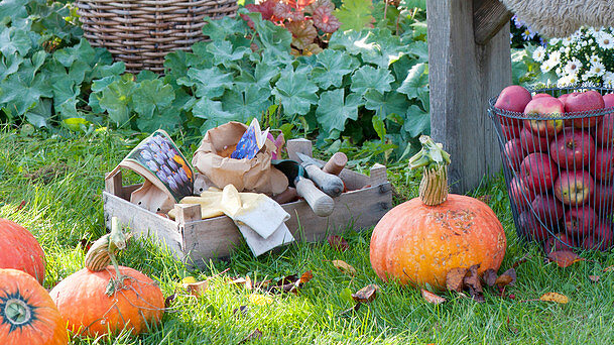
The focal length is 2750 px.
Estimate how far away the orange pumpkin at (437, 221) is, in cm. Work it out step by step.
Opposite edges: (429, 137), (429, 289)
Physical size ≈ 25.0 cm
Apparent size = 289 - 137 = 152 px
Depth = focal length × physical size / apparent size = 2750 × 25.0 / 152 = 452.3 cm
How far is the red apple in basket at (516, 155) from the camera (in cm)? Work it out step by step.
Opposite edges: (508, 141), (519, 170)
Physical size ≈ 5.3 cm
Apparent size = √((519 - 508)² + (170 - 141)²) = 31 px
Depth = focal length × physical size / apparent size = 2750 × 5.3 / 31 = 470.2 cm
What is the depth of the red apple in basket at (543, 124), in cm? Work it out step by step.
Opposite edges: (548, 95), (549, 139)
Physical size ≈ 7.4 cm
Apparent size = √((549 - 548)² + (139 - 95)²) = 44 px
Depth = focal length × physical size / apparent size = 2750 × 7.4 / 44 = 462.5 cm
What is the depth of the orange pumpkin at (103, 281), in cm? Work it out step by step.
Opposite edges: (95, 241), (144, 331)
Physical size ≈ 16.4 cm
Apparent size = √((144 - 95)² + (331 - 241)²) = 102 px
Depth = focal length × physical size / apparent size = 2750 × 16.4 / 102 = 442.2 cm
